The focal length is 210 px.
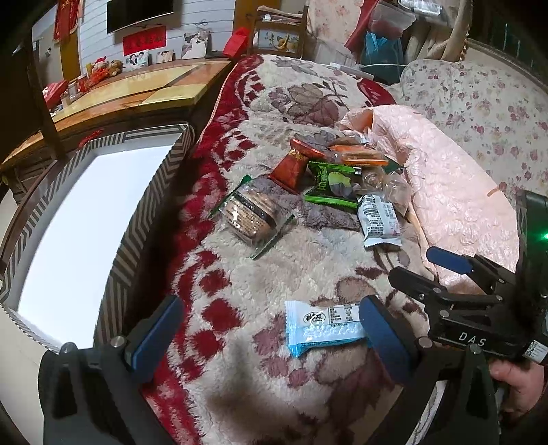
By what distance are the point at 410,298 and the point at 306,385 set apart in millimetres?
154

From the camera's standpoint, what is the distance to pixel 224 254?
20.5 centimetres

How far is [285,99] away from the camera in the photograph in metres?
0.420

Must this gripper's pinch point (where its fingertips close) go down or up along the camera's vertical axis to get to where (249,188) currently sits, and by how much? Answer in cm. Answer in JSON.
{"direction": "up", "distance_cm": 8.3}

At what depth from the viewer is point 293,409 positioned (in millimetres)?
126

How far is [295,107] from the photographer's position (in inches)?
16.88

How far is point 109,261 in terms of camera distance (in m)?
0.169

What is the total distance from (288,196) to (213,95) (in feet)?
2.065

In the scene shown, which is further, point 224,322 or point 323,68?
point 323,68

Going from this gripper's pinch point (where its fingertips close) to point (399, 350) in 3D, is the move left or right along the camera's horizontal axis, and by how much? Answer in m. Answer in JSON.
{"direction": "right", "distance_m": 0.051}

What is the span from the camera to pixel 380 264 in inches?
8.60

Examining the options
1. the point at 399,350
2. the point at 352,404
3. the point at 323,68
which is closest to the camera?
the point at 399,350

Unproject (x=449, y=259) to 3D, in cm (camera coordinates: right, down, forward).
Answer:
(18.9, 2.5, 16.4)

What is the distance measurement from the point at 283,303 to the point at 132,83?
1073 mm

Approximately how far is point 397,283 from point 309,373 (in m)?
0.103

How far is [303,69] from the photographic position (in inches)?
17.98

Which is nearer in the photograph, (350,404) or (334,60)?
(350,404)

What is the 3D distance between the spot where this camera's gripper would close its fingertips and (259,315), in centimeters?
5.5

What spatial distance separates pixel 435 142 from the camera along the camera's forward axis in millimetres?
321

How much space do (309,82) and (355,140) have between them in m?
0.245

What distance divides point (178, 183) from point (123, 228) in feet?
0.338

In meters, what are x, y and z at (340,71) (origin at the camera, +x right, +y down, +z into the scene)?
(0.228, -0.540, 0.508)

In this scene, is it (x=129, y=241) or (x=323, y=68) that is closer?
(x=129, y=241)

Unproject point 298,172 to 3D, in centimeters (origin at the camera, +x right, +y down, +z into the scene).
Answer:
(3.3, -7.8, 24.7)

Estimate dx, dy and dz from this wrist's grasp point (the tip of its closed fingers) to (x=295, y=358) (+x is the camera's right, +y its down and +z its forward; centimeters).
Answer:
(2.0, 6.7, 2.1)

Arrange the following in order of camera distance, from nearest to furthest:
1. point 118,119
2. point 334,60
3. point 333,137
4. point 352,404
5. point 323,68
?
point 352,404 → point 333,137 → point 118,119 → point 323,68 → point 334,60

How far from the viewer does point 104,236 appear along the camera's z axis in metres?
0.185
